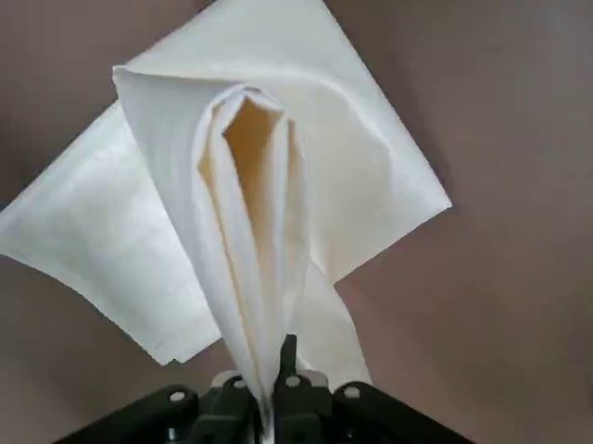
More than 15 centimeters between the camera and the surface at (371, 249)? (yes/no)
yes

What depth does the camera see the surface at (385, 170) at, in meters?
The depth is 0.320 meters.

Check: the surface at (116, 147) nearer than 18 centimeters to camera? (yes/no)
no

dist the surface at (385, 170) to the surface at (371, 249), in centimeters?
8.3 centimeters

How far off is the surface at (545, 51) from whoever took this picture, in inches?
I'd say 11.4 inches.

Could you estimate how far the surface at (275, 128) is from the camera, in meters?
It's roughly 0.130 meters from the lens.

